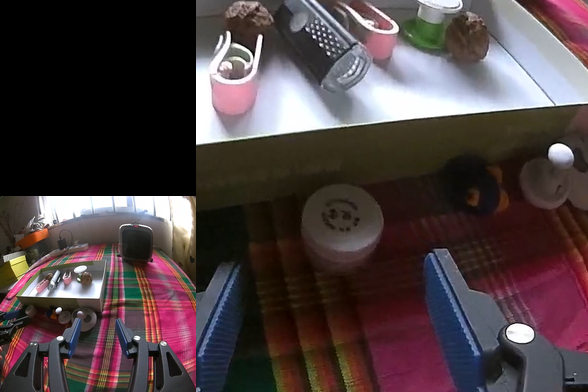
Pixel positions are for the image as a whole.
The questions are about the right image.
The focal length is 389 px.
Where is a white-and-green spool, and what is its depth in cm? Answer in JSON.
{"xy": [433, 19], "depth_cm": 22.3}
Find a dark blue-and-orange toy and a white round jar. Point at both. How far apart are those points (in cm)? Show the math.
Dark blue-and-orange toy: pixel (474, 184), depth ~ 14.9 cm
White round jar: pixel (341, 228), depth ~ 12.3 cm
Difference in the image plane ~ 5.5 cm
Depth difference = 14.9 - 12.3 = 2.6 cm
Total distance = sqrt(difference in the image plane**2 + depth difference**2) = sqrt(5.5**2 + 2.6**2) = 6.1 cm
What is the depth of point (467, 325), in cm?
8.0
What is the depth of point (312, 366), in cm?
10.9
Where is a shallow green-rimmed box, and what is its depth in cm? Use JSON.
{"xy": [273, 165], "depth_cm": 12.8}
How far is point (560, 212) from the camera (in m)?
0.16
